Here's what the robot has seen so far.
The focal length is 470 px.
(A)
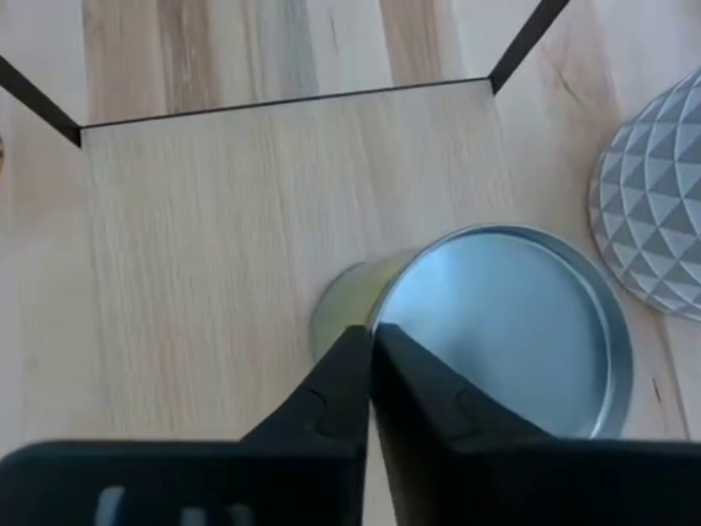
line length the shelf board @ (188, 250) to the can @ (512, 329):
147 millimetres
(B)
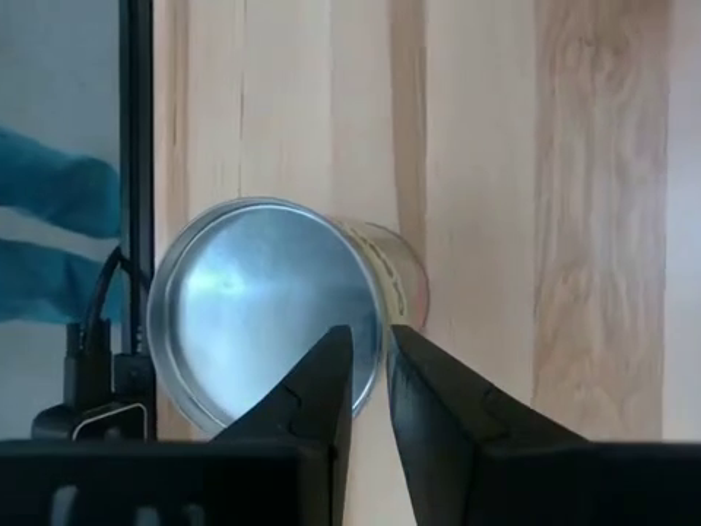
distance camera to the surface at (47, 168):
732 millimetres
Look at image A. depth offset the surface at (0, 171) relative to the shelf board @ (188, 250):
40 millimetres
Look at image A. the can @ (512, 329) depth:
125 millimetres
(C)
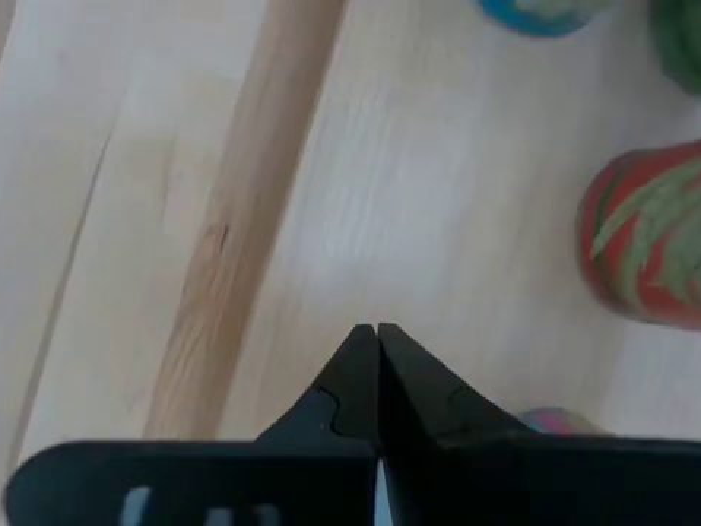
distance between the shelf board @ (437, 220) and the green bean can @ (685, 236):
76 millimetres
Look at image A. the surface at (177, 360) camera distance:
208 millimetres
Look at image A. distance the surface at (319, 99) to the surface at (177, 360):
138 millimetres
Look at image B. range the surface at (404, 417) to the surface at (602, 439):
142 millimetres
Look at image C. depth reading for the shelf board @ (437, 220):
179 millimetres
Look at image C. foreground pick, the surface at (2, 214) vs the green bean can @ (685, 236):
the green bean can @ (685, 236)
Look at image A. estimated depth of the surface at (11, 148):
257 millimetres
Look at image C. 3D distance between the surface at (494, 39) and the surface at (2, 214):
201 millimetres
